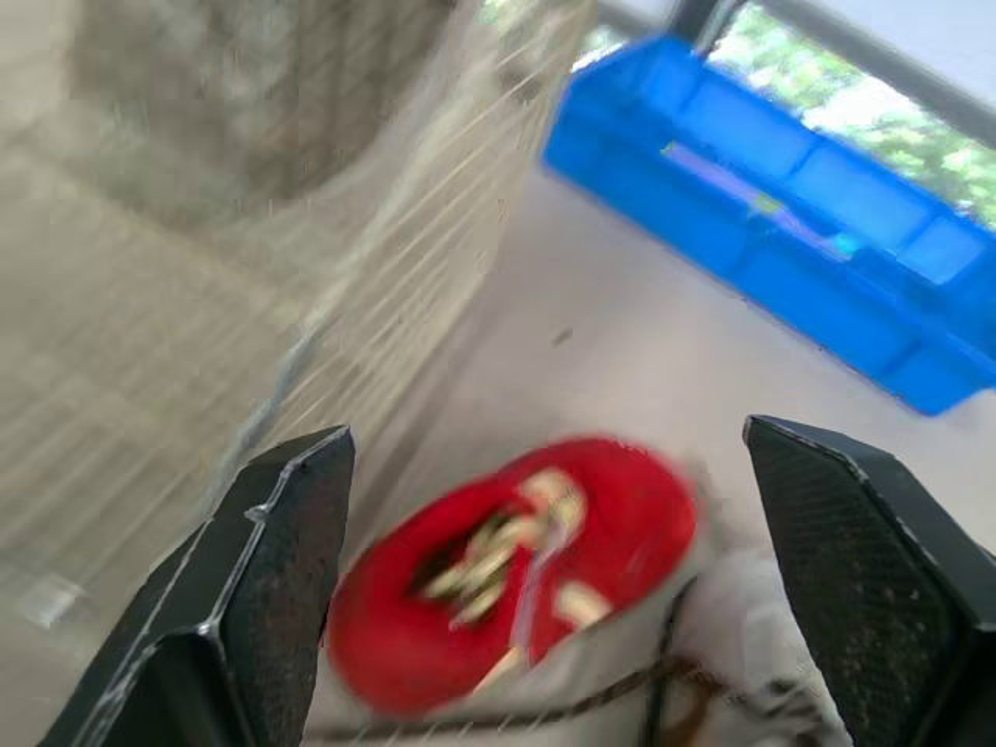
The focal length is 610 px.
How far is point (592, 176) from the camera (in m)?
0.403
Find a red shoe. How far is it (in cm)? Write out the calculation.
Pixel: (548, 545)
Edges: (459, 489), (553, 644)
Size in pixels = √((553 - 459)² + (644 - 489)²) = 181 px
Actual size ≈ 5.9 cm
Depth = focal length × actual size / size in pixels = 610 × 5.9 / 181 = 19.9 cm
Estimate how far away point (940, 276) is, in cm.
50.8
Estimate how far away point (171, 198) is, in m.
0.286
